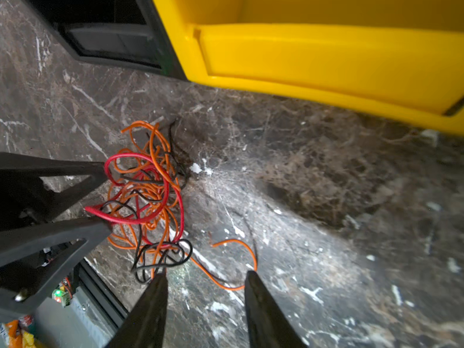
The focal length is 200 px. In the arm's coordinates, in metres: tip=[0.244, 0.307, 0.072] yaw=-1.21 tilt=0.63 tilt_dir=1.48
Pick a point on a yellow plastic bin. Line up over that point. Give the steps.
Yellow plastic bin: at (389, 56)
Going straight down, the gripper lands at: (248, 230)
Offset right in the image ~ 0.057 m
Offset up in the image ~ 0.088 m
Image right, in the arm's axes = (cos(yaw), sin(yaw)) = (cos(-1.21), sin(-1.21)) = (0.353, -0.936)
Image up, in the arm's axes = (-sin(yaw), cos(yaw)) = (0.936, 0.353)
Move = offset right * image right + offset up * image up = 0.057 * (0.353, -0.936) + 0.088 * (0.936, 0.353) = (0.102, -0.022) m
Target = tip + move = (0.244, 0.307) + (0.102, -0.022) = (0.346, 0.285) m
Distance to move = sqrt(0.102**2 + (-0.022)**2) = 0.104 m
Lined up before the move (within 0.02 m)? 0.104 >= 0.02, so no
